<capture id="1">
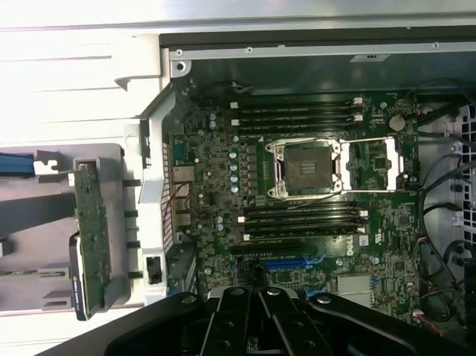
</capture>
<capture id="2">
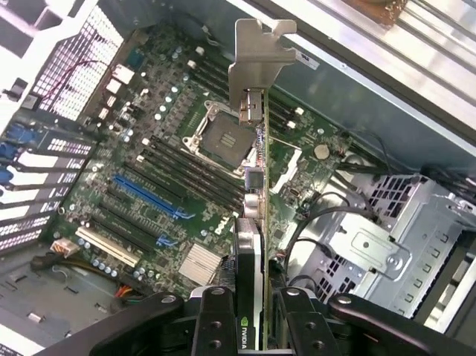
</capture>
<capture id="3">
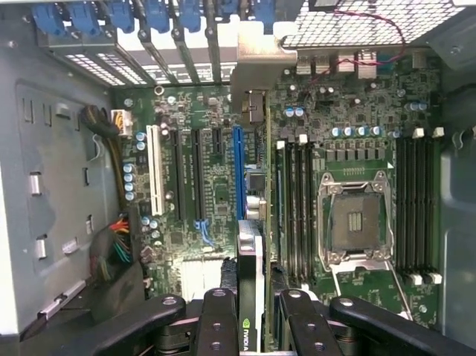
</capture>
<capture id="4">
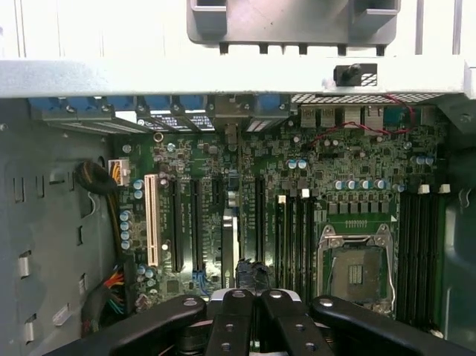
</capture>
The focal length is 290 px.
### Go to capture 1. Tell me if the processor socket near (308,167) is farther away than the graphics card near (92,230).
Yep

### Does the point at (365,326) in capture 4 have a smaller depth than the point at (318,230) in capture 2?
Yep

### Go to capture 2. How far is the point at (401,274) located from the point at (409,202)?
About 0.079 metres

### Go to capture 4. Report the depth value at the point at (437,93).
About 0.132 metres

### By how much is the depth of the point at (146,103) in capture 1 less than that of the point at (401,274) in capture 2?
0.107 metres

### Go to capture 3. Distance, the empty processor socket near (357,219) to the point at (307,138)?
About 0.101 metres

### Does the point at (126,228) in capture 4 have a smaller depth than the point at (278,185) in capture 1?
Yep

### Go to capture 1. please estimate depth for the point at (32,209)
About 0.286 metres

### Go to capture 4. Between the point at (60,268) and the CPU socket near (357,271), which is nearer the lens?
The point at (60,268)

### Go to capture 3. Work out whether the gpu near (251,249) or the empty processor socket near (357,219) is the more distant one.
The empty processor socket

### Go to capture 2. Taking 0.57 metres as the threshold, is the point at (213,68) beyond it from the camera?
Nope

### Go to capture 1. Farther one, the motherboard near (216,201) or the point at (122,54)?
The motherboard near (216,201)

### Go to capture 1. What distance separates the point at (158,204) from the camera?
About 0.207 metres

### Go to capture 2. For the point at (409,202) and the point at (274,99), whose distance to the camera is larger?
The point at (274,99)

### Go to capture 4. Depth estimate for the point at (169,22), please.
About 0.287 metres

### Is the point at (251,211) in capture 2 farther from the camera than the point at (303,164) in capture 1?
Nope

